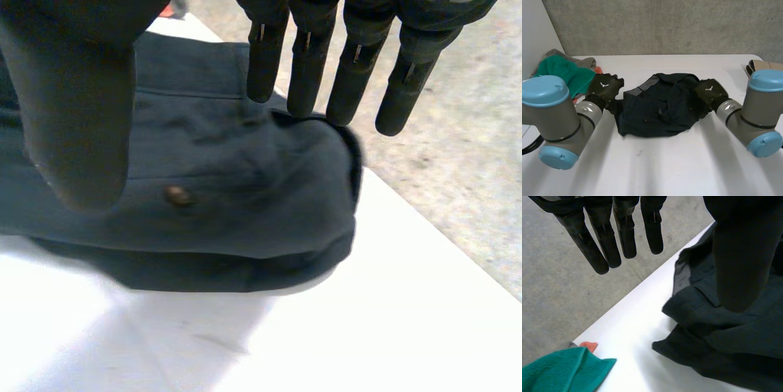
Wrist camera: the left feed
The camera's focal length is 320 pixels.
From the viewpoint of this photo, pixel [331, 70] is 24 in away.
